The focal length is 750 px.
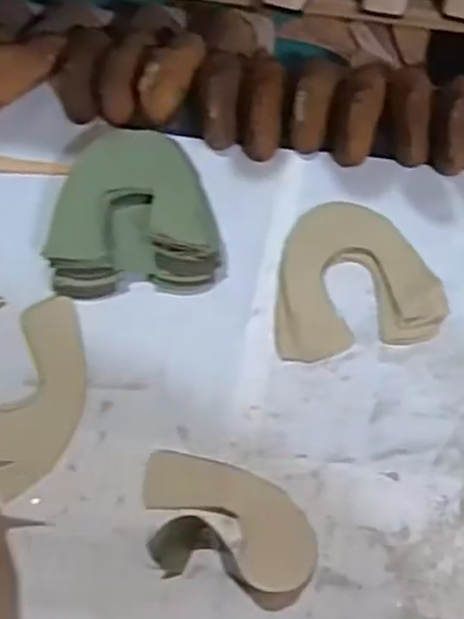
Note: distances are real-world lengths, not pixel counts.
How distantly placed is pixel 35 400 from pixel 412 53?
0.726 meters

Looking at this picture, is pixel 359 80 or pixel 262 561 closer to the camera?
pixel 262 561

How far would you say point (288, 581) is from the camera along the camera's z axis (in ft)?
2.092

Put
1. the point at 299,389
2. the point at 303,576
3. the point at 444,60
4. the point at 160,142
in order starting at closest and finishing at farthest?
the point at 303,576 → the point at 299,389 → the point at 160,142 → the point at 444,60

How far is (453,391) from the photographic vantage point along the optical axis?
702 millimetres

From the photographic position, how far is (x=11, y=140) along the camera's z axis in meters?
0.905

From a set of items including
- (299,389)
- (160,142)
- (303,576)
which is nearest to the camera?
(303,576)

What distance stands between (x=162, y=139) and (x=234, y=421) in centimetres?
32.1

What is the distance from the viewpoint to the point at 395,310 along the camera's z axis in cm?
73.7

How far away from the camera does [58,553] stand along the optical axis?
67.4cm

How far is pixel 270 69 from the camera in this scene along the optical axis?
886 millimetres

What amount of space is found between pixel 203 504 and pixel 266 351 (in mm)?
159

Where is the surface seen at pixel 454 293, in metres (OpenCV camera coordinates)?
(0.227, -0.016, 0.742)

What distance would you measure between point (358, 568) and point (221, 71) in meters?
0.571

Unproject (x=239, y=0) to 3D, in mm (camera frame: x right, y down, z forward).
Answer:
(11, -339, 835)

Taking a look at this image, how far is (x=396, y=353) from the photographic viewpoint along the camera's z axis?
28.40 inches

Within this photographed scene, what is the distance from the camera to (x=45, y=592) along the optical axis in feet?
2.164

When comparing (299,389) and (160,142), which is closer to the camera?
(299,389)

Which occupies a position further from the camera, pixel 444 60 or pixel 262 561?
pixel 444 60

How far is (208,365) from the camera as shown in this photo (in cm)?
74.1

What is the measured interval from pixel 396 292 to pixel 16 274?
396 mm

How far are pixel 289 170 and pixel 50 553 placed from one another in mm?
460

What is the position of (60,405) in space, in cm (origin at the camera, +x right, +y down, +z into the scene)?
(-16.1, 9.2, 73.8)
